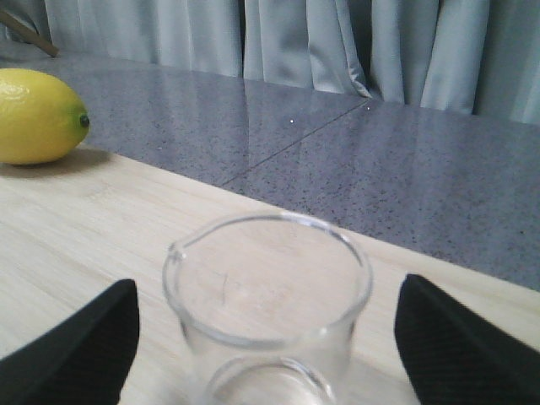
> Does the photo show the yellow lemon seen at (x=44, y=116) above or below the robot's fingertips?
Above
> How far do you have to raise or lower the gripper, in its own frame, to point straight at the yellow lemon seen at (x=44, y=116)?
Up: 25 mm
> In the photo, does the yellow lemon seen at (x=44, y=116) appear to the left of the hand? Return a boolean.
True
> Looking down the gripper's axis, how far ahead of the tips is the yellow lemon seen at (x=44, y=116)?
Around 162 mm
